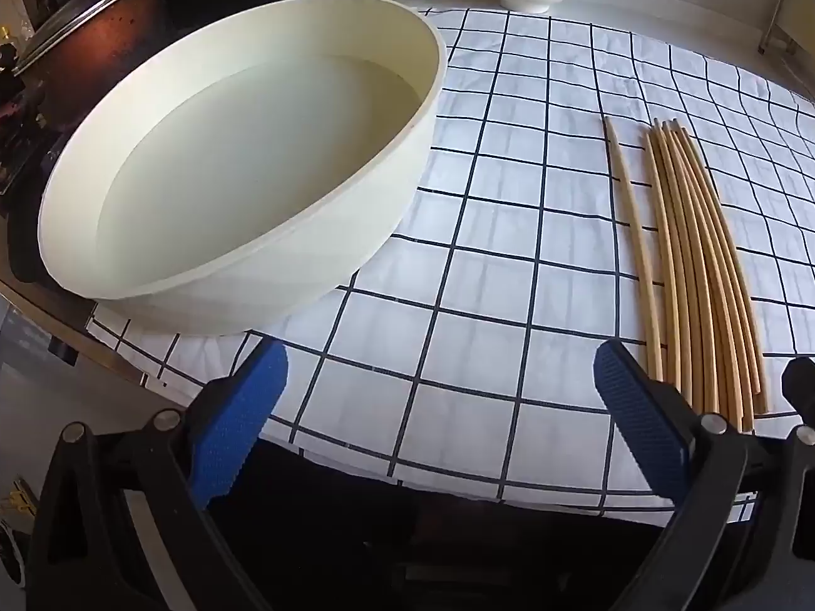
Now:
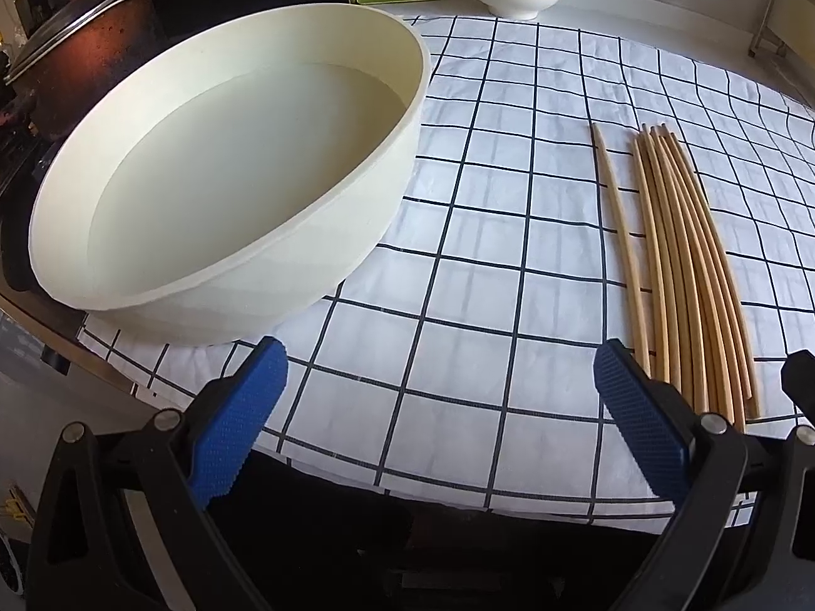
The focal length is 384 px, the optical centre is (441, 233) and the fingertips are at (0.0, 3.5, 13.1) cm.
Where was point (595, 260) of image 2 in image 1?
[607, 253]
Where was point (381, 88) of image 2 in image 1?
[394, 80]
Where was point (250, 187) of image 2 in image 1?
[261, 180]
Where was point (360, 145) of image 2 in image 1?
[371, 138]
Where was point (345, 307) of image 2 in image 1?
[359, 296]
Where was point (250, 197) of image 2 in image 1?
[261, 190]
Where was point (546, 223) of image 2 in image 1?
[559, 215]
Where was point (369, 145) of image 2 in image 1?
[384, 137]
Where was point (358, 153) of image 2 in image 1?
[371, 146]
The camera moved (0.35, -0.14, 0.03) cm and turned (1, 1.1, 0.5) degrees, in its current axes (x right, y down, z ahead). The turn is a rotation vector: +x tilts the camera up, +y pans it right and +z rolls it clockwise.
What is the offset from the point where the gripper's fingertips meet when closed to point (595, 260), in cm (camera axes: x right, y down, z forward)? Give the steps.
In image 1: (607, 253)
Lens distortion: small
Without the rotation = (607, 253) rotated by (-1, -1.1, -0.5) degrees = (599, 258)
Disparity in x = 599 − 595 = 4 px, too small to triangulate
Depth ≈ 20.7 cm
Right of the camera ≈ 8.8 cm
Down from the camera ≈ 1.5 cm
Offset = (right, down, depth) − fingertips = (8.8, 1.5, 20.7) − (0.0, 3.5, 13.1) = (8.8, -2.0, 7.6) cm
Is that point where the fingertips would close? no
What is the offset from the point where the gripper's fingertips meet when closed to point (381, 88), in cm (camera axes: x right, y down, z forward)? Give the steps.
In image 1: (394, 80)
Lens distortion: small
Without the rotation = (394, 80) rotated by (-1, -1.1, -0.5) degrees = (386, 88)
Disparity in x = 386 − 381 = 5 px, too small to triangulate
Depth ≈ 27.5 cm
Right of the camera ≈ -4.5 cm
Down from the camera ≈ -11.0 cm
Offset = (right, down, depth) − fingertips = (-4.5, -11.0, 27.5) − (0.0, 3.5, 13.1) = (-4.5, -14.5, 14.4) cm
Is that point where the fingertips would close? no
